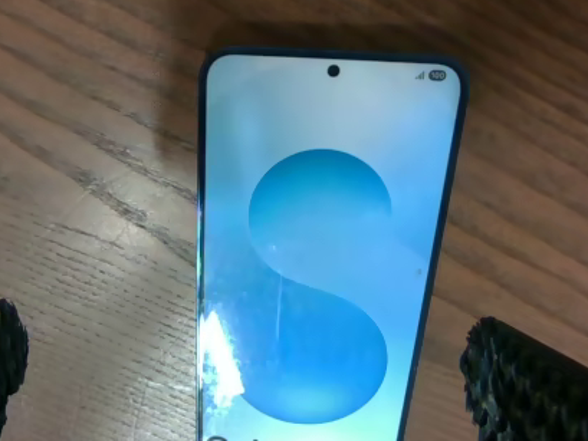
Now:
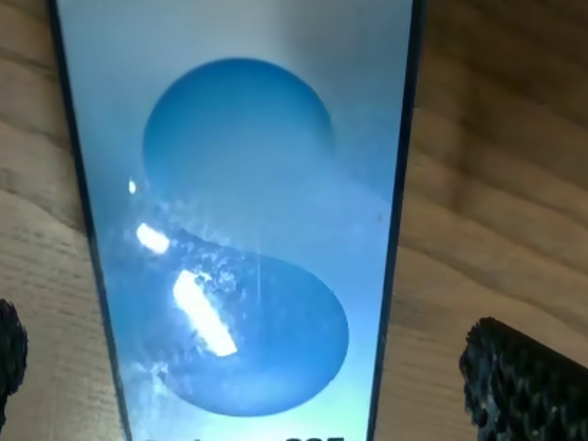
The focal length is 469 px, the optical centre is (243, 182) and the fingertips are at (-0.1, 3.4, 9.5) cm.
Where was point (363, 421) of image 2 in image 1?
[392, 438]
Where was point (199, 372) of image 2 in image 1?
[265, 382]
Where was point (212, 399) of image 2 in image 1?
[273, 405]
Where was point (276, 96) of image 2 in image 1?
[352, 178]
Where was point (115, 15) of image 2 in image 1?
[246, 113]
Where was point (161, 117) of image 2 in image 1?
[267, 184]
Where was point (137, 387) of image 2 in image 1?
[214, 390]
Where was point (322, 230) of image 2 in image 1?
[374, 278]
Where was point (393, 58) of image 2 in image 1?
[435, 156]
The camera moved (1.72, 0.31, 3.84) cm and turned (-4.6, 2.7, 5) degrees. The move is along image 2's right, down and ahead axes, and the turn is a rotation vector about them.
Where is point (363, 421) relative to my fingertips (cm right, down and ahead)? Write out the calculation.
Match in image 1: (392, 438)
Lens distortion: small
With the camera's turn undone = (392, 438) rotated by (4.6, -2.7, -5) degrees = (382, 376)
Disparity in y = 376 − 421 = -45 px
Pixels from centre = 376 − 182 = 194 px
Depth = (focal length × move down − pixels from centre × move ahead) ÷ disparity = (469 × 0.31 − 194 × 3.84) ÷ (-45) = (145.39 − 744.96) ÷ (-45) = -599.57 ÷ (-45) = 13.3 cm
Right of the camera = (x − centre x) × depth ÷ focal length = (363 − 243) × 13.3 ÷ 469 = 3.4 cm
Down from the camera = (y − centre y) × depth ÷ focal length = (421 − 182) × 13.3 ÷ 469 = 6.8 cm
From the fingertips = (right, down, depth) − fingertips = (3.4, 6.8, 13.3) − (-0.1, 3.4, 9.5) = (3.5, 3.4, 3.8) cm
Between the fingers? no
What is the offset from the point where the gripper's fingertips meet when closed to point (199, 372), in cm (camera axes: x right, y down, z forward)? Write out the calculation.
Match in image 1: (265, 382)
Lens distortion: small
With the camera's turn undone = (265, 382) rotated by (4.6, -2.7, -5) degrees = (258, 337)
Disparity in x = 258 − 199 = 59 px
Pixels from centre = 258 − 243 = 15 px
Depth = (focal length × move right − pixels from centre × move ahead) ÷ disparity = (469 × 1.72 − 15 × 3.84) ÷ 59 = (806.68 − 57.6) ÷ 59 = 749.08 ÷ 59 = 12.7 cm
Right of the camera = (x − centre x) × depth ÷ focal length = (199 − 243) × 12.7 ÷ 469 = -1.2 cm
Down from the camera = (y − centre y) × depth ÷ focal length = (372 − 182) × 12.7 ÷ 469 = 5.1 cm
From the fingertips = (right, down, depth) − fingertips = (-1.2, 5.1, 12.7) − (-0.1, 3.4, 9.5) = (-1.1, 1.7, 3.2) cm
Between the fingers? no
